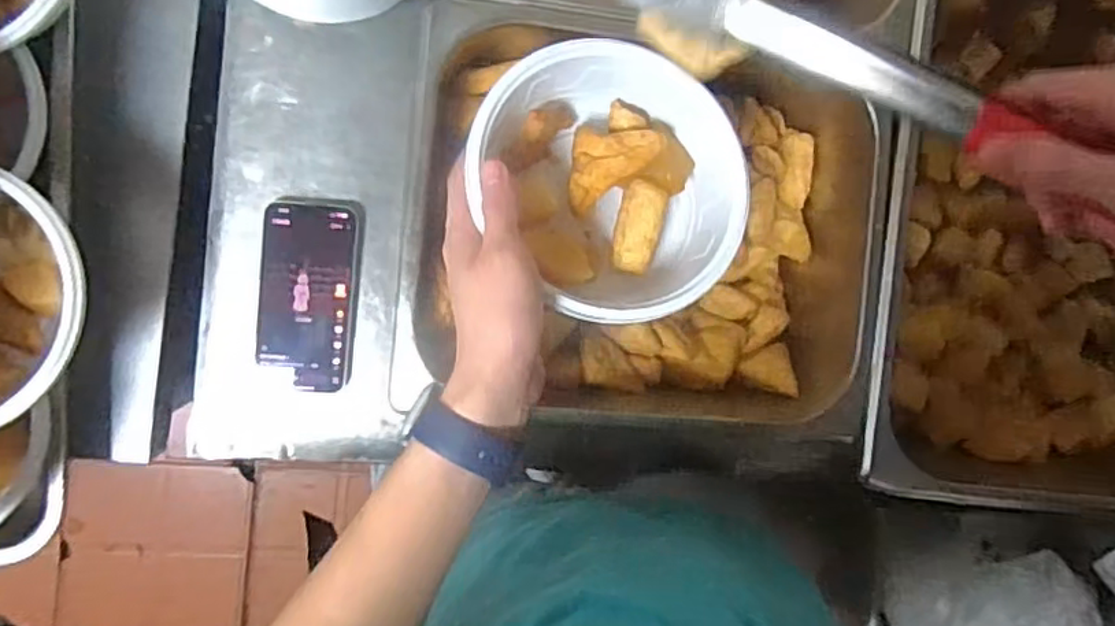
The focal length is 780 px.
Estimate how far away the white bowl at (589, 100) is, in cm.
48.3
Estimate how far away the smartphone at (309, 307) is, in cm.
59.5
